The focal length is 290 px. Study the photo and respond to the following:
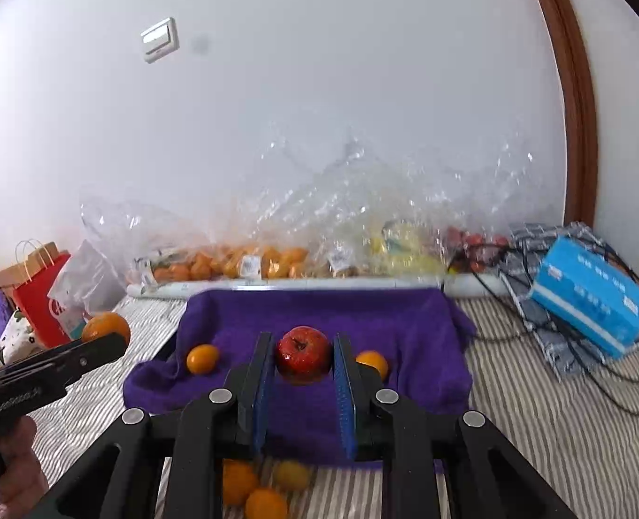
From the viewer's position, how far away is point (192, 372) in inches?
11.71

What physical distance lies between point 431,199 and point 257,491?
41.5 cm

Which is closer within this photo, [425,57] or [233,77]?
[425,57]

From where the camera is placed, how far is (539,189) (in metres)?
0.431

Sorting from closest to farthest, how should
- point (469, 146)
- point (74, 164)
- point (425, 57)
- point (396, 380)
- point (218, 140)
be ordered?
point (396, 380) → point (425, 57) → point (469, 146) → point (218, 140) → point (74, 164)

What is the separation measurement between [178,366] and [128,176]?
19.65 inches

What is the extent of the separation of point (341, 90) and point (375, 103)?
0.061 m

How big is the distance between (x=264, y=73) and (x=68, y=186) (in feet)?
2.173

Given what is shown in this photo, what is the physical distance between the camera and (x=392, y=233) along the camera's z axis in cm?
41.0

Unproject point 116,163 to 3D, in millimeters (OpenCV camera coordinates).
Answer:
(-484, -238, 542)

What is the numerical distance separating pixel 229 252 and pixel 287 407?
36.3 centimetres

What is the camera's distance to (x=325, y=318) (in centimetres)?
36.6

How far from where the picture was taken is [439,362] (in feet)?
0.798

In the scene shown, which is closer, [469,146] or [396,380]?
[396,380]

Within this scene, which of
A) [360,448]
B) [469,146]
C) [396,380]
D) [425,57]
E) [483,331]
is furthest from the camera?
[469,146]

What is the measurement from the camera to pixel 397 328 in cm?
32.5

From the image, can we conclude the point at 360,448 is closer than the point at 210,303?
Yes

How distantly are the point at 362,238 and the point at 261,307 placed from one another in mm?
176

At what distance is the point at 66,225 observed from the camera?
0.651m

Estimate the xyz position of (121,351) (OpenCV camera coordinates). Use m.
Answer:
(-0.135, 0.063, 0.157)

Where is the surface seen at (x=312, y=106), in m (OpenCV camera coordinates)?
(-0.009, -0.262, 0.447)

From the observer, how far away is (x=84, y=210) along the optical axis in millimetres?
334

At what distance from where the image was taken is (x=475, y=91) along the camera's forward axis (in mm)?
387
